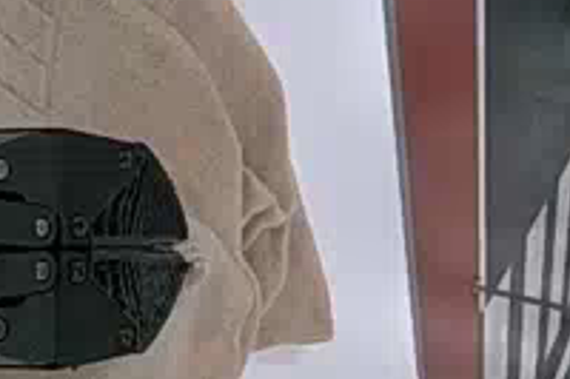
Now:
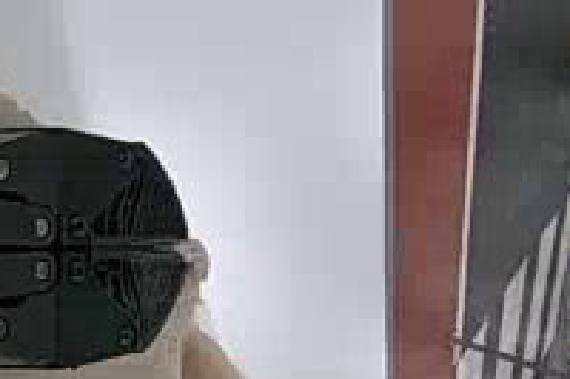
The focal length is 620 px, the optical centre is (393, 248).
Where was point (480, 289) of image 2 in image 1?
[500, 235]
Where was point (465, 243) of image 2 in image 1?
[482, 190]
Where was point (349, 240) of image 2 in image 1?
[359, 161]
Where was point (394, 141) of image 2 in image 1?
[402, 88]
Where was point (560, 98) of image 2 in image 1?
[568, 35]
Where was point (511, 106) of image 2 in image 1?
[519, 46]
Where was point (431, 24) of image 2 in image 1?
out of view
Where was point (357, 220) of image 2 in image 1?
[366, 140]
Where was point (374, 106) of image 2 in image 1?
[373, 15]
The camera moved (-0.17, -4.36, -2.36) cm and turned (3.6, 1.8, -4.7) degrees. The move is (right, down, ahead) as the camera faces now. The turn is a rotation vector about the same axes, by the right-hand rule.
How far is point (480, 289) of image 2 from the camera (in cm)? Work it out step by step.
In image 1: (500, 235)
Lens distortion: small
With the camera's turn undone = (500, 235) rotated by (-3.6, -1.8, 4.7) degrees = (479, 282)
Disparity in y = 282 - 289 = -7 px, too small to triangulate
Depth ≈ 419.6 cm
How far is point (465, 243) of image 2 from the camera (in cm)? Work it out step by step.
In image 1: (482, 190)
Lens distortion: small
With the camera's turn undone = (482, 190) rotated by (-3.6, -1.8, 4.7) degrees = (465, 236)
Disparity in y = 236 - 243 = -7 px, too small to triangulate
Depth ≈ 368.7 cm
